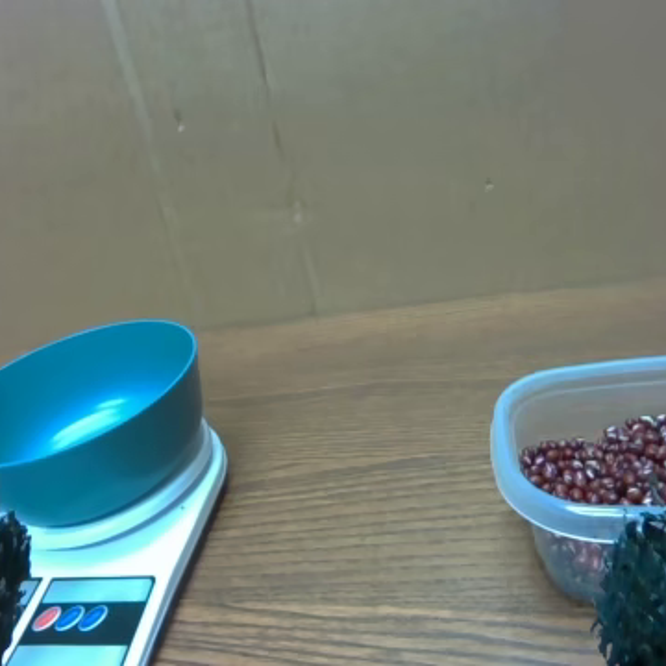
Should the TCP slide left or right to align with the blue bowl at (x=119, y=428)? left
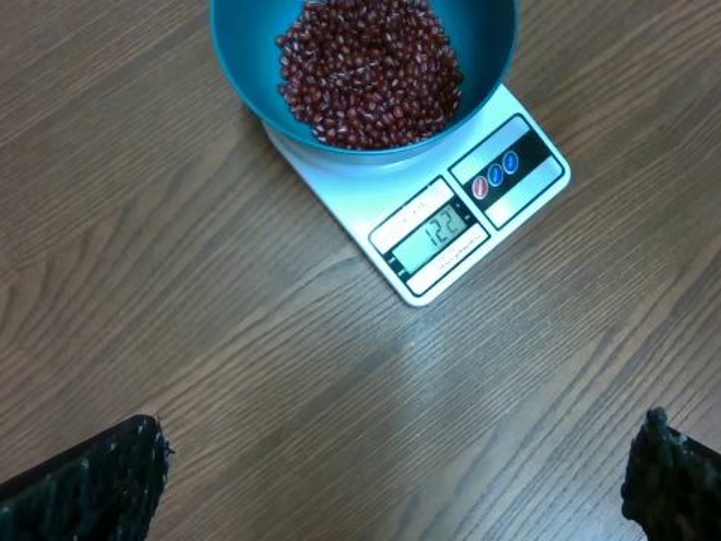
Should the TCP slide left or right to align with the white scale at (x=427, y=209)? right
